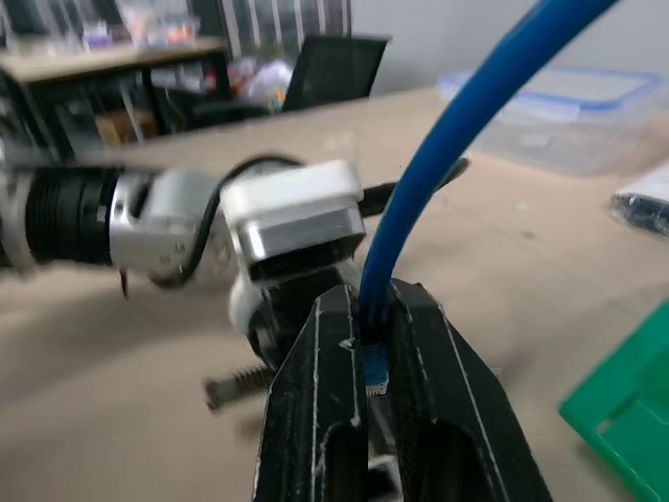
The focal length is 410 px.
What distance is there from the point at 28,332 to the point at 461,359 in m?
0.29

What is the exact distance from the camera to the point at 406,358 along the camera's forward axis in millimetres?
69

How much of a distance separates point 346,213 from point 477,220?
227 mm

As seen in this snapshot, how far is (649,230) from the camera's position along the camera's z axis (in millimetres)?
290

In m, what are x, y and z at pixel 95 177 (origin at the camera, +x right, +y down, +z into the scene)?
(-0.122, -0.039, 0.215)

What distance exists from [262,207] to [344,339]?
0.237ft

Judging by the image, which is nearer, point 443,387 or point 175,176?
point 443,387

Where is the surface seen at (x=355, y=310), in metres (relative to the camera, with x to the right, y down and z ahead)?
(0.005, 0.012, 0.082)

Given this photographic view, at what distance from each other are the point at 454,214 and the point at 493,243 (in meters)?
0.05

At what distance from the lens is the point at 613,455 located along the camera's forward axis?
139mm

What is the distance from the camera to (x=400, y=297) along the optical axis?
81mm

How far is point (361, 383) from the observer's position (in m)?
0.06

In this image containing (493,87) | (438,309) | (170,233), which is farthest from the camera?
(170,233)

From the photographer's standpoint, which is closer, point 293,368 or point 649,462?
point 293,368

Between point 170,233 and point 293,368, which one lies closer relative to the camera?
point 293,368

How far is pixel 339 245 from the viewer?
0.465 ft

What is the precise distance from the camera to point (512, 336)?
0.737 ft

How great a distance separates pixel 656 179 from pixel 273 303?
1.049ft

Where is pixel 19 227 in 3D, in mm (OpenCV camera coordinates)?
(-157, -12, 207)

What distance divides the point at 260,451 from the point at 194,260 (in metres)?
0.17

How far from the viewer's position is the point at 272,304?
0.502 feet

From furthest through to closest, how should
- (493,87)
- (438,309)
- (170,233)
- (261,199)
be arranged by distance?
(170,233), (261,199), (438,309), (493,87)

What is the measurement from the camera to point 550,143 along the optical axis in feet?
1.24
